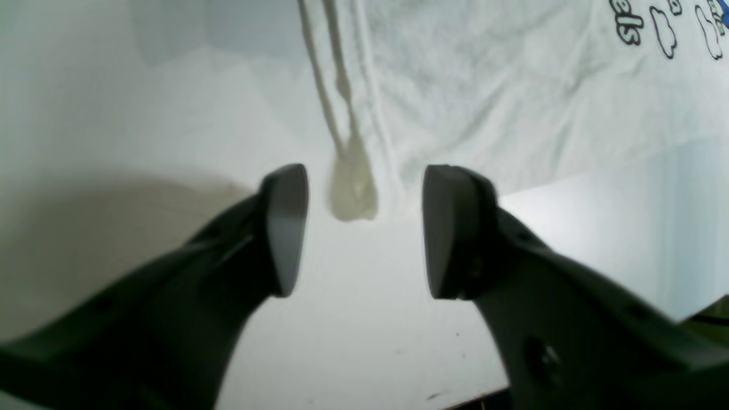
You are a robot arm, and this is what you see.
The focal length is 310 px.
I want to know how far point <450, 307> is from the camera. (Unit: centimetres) Approximately 17.5 centimetres.
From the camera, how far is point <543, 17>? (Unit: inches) Approximately 8.4 inches.
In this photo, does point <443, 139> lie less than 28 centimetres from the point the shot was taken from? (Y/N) Y.
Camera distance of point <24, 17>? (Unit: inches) Approximately 5.0 inches.
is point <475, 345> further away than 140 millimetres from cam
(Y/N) Y.
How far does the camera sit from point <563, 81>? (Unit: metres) Approximately 0.210 metres.
